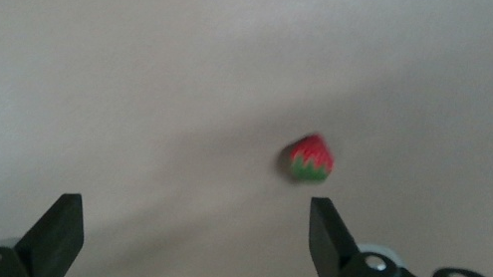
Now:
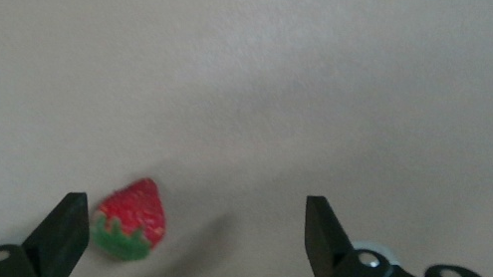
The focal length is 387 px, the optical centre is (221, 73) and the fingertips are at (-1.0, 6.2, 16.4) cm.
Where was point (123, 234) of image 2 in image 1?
[315, 167]
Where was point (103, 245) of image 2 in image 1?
[299, 175]
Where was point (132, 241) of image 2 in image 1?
[320, 171]
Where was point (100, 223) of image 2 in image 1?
[298, 163]
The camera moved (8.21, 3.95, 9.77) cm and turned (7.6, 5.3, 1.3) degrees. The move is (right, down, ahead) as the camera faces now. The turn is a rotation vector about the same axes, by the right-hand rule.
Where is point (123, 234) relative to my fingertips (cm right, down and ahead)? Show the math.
In image 1: (315, 167)
Lens distortion: small
Corrected for the turn = (315, 167) rotated by (-7.6, -5.3, -1.3) degrees = (284, 219)
Shift in x = 284 − 123 = 161 px
Pixels from centre = 284 − 221 = 63 px
Depth = (focal length × move right − pixels from centre × move ahead) ÷ shift = (387 × 8.21 − 63 × 9.77) ÷ 161 = (3177.27 − 615.51) ÷ 161 = 2561.76 ÷ 161 = 15.9 cm
Right of the camera = (x − centre x) × depth ÷ focal length = (123 − 221) × 15.9 ÷ 387 = -4.0 cm
Down from the camera = (y − centre y) × depth ÷ focal length = (234 − 73) × 15.9 ÷ 387 = 6.6 cm
Offset = (right, down, depth) − fingertips = (-4.0, 6.6, 15.9) − (-1.0, 6.2, 16.4) = (-3.0, 0.4, -0.5) cm
Between the fingers? maybe
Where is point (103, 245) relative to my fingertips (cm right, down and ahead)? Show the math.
In image 1: (299, 175)
Lens distortion: small
Corrected for the turn = (299, 175) rotated by (-7.6, -5.3, -1.3) degrees = (268, 229)
Shift in x = 268 − 103 = 165 px
Pixels from centre = 268 − 221 = 47 px
Depth = (focal length × move right − pixels from centre × move ahead) ÷ shift = (387 × 8.21 − 47 × 9.77) ÷ 165 = (3177.27 − 459.19) ÷ 165 = 2718.08 ÷ 165 = 16.5 cm
Right of the camera = (x − centre x) × depth ÷ focal length = (103 − 221) × 16.5 ÷ 387 = -5.0 cm
Down from the camera = (y − centre y) × depth ÷ focal length = (245 − 73) × 16.5 ÷ 387 = 7.3 cm
Offset = (right, down, depth) − fingertips = (-5.0, 7.3, 16.5) − (-1.0, 6.2, 16.4) = (-4.0, 1.1, 0.1) cm
Between the fingers? maybe
